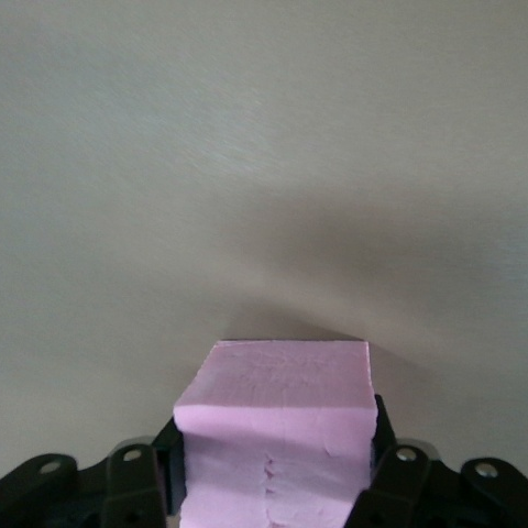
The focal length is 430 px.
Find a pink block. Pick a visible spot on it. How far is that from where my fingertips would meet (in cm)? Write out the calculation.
Where the fingertips would meet: pixel (283, 430), depth ≈ 16.4 cm
Pink block: pixel (276, 415), depth ≈ 12.6 cm
Ahead = object depth − fingertip depth = 12.6 − 16.4 = -3.8 cm
Right of the fingertips ≈ 0.0 cm
Down from the fingertips ≈ -1.9 cm
Distance = √(ahead² + right² + down²) = √((-3.8)² + 0.0² + (-1.9)²) = 4.2 cm
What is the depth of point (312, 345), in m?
0.173
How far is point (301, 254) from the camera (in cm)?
17.5
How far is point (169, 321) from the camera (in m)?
0.183
